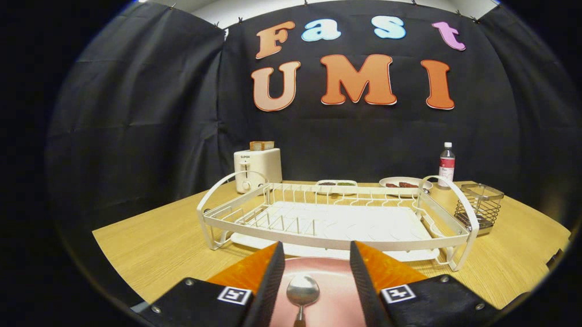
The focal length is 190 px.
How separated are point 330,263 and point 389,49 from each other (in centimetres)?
102.8

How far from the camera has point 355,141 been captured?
31.60 inches

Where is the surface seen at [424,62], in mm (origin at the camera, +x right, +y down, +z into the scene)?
(626, -583, 617)

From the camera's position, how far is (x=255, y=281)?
0.279ft

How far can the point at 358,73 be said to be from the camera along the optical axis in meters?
0.75

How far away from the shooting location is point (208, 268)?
0.22 metres

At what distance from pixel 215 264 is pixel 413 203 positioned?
493 mm

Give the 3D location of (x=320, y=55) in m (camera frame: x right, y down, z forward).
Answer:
(0.129, -0.637, 0.812)

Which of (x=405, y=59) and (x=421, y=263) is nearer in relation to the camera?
(x=421, y=263)

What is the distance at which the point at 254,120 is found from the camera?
0.99 meters

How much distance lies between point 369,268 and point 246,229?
19.7 centimetres

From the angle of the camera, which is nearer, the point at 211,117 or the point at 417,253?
the point at 417,253

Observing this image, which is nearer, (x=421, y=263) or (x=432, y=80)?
(x=421, y=263)

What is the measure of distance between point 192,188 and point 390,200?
89.0cm

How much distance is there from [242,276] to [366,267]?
0.07 meters

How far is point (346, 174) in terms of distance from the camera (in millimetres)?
836

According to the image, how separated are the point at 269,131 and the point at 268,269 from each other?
35.78 inches

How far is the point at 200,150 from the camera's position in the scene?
930 millimetres

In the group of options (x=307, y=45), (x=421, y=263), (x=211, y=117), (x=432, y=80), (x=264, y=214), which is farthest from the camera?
(x=211, y=117)

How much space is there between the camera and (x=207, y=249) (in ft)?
0.93

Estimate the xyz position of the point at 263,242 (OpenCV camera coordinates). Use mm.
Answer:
(-52, 156, 298)

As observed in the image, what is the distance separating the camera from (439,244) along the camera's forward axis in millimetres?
149

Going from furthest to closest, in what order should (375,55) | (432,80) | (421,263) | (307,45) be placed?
(307,45)
(375,55)
(432,80)
(421,263)
